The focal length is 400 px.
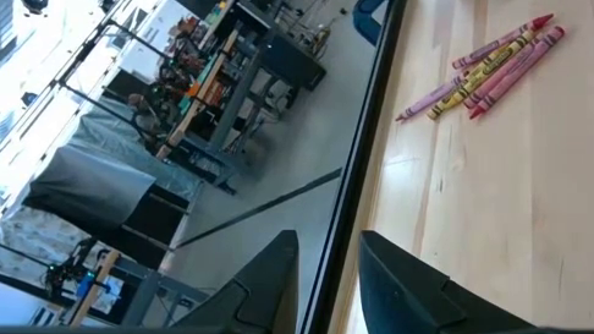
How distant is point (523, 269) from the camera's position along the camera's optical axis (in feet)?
0.773

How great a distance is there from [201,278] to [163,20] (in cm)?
240.7

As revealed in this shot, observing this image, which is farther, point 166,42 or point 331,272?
point 166,42

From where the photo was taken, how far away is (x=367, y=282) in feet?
0.291

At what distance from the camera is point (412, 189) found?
36.5 centimetres

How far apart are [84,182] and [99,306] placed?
929 millimetres

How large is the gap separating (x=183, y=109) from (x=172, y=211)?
36.16 inches

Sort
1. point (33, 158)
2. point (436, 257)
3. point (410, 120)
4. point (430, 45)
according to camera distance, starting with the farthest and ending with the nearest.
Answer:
point (33, 158), point (430, 45), point (410, 120), point (436, 257)

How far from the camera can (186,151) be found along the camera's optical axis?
3397 mm

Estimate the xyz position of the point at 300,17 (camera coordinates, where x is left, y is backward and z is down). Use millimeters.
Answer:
(-34, -4380, -1625)

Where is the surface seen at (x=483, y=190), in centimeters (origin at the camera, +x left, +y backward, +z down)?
(-13.9, -29.4, 1.7)

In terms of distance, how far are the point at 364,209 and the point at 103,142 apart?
3345mm

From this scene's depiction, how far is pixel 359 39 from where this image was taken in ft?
11.272

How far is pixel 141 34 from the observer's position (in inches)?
144.31

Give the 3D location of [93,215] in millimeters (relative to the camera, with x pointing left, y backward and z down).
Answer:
(1350, -2602, 325)

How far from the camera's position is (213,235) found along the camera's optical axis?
394.0 centimetres

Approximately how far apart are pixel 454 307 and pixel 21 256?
328.9 cm

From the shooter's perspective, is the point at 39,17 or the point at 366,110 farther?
the point at 39,17

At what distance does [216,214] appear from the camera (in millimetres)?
4072

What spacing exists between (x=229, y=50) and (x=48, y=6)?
1734mm

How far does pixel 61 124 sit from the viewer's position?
358.9cm

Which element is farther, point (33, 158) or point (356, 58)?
point (33, 158)

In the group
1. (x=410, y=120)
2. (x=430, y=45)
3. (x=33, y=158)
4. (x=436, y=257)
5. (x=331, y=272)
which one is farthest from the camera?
(x=33, y=158)
